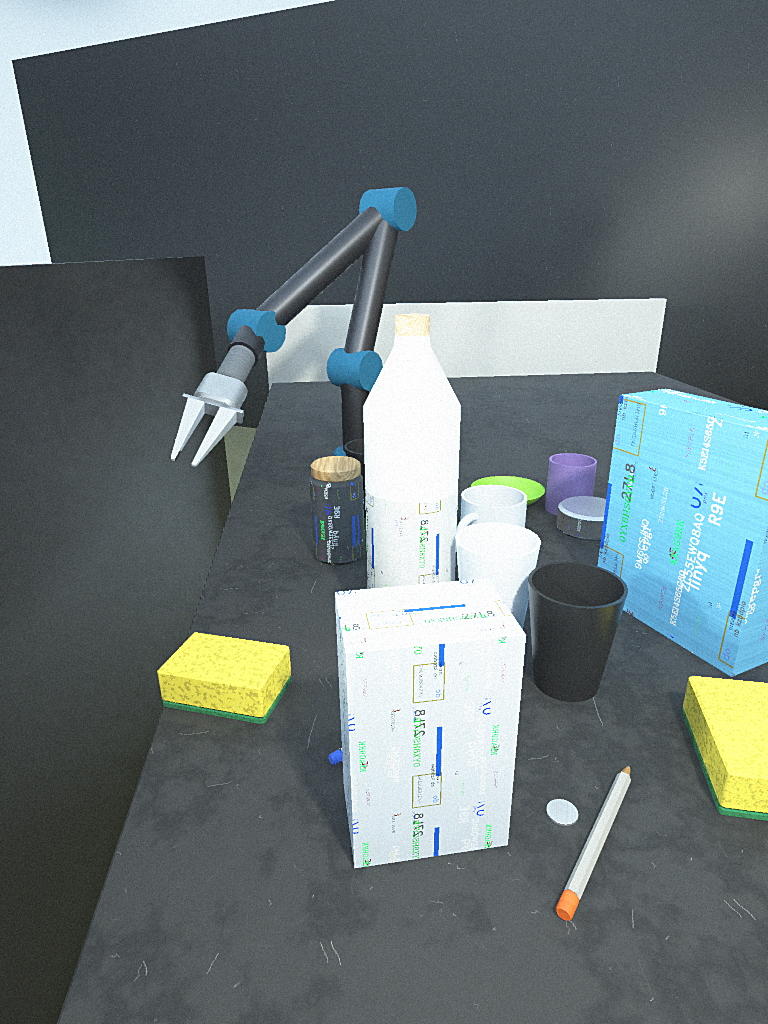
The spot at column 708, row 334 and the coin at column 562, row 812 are 3476 millimeters apart.
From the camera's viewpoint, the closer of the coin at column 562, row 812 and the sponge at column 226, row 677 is the coin.
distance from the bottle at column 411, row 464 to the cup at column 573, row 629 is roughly 191 millimeters
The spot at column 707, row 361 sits 3370 millimeters from the camera.
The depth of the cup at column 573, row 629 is 512 millimeters.
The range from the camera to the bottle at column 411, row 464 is 552 millimeters.
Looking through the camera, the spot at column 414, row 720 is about 366 millimeters away.
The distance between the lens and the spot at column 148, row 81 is 4135 millimeters.
